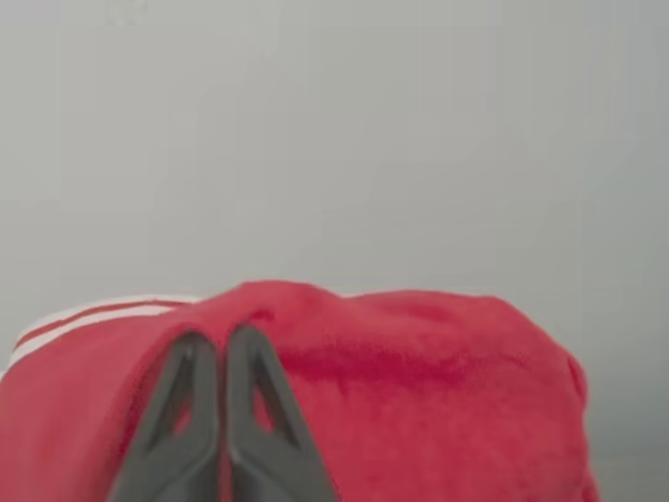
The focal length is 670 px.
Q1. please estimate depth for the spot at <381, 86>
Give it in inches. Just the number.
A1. 17.7

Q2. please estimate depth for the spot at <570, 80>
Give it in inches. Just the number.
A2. 18.8

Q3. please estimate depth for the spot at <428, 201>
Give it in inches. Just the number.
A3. 20.4

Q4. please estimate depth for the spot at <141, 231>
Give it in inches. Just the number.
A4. 19.0

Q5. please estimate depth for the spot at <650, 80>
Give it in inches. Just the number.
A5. 19.4

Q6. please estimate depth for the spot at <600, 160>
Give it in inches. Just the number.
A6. 20.9

